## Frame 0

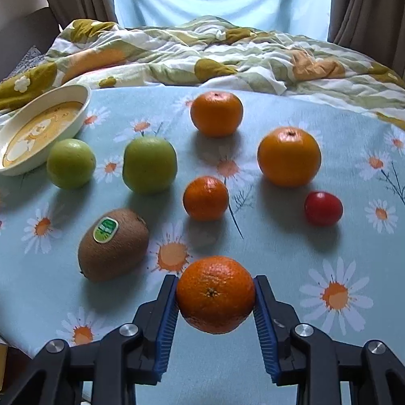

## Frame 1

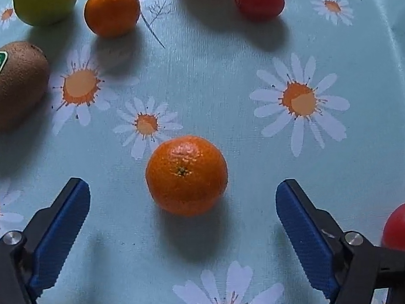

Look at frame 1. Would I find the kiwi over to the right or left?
left
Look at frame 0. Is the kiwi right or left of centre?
left
